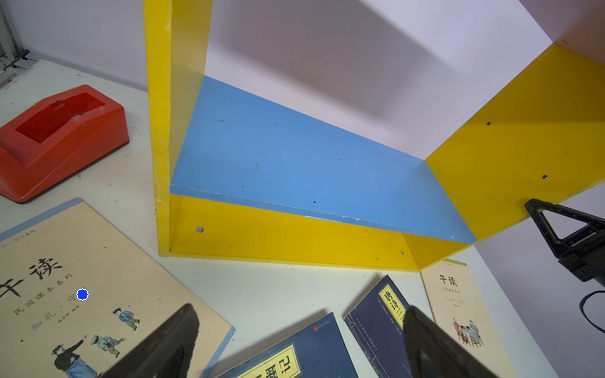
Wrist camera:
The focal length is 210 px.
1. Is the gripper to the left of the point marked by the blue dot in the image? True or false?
False
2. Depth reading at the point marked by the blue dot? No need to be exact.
~9 inches
